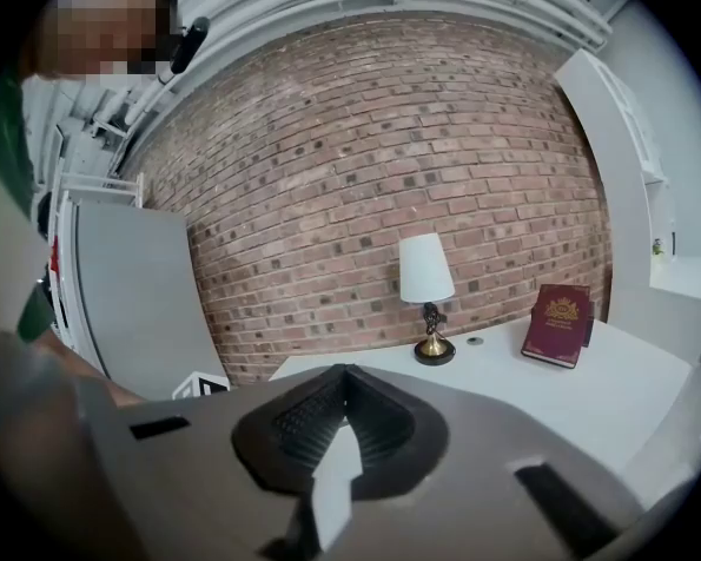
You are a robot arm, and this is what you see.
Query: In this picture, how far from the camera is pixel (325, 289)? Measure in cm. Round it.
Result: 67 cm
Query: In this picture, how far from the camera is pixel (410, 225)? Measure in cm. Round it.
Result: 59 cm
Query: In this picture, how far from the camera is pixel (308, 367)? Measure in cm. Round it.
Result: 63 cm
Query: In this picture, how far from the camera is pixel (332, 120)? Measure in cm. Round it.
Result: 56 cm
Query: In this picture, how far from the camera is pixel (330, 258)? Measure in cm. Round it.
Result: 65 cm
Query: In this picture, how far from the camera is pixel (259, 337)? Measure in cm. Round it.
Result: 74 cm
